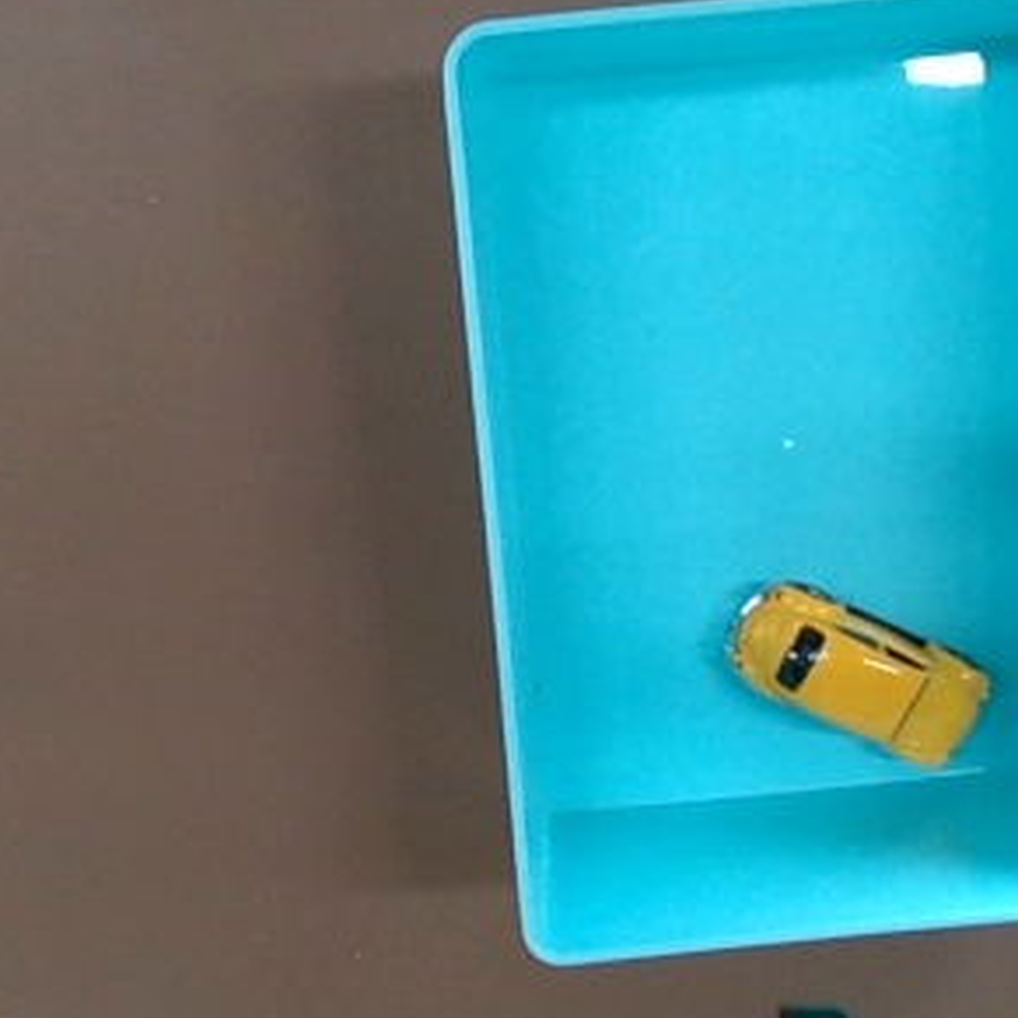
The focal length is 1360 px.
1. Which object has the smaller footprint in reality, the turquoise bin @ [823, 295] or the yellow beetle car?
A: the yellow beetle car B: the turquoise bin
A
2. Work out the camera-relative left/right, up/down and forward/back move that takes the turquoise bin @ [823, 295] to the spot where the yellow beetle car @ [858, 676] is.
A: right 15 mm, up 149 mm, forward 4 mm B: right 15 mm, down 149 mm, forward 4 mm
B
